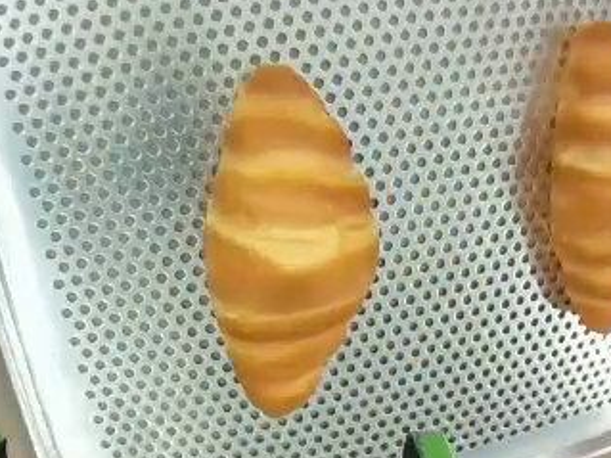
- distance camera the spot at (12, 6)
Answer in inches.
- ~9.9 in
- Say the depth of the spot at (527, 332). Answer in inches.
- ~13.4 in
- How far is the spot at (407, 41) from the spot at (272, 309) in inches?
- ~5.0 in
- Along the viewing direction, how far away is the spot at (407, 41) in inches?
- ~11.4 in
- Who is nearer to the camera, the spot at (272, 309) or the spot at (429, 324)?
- the spot at (272, 309)
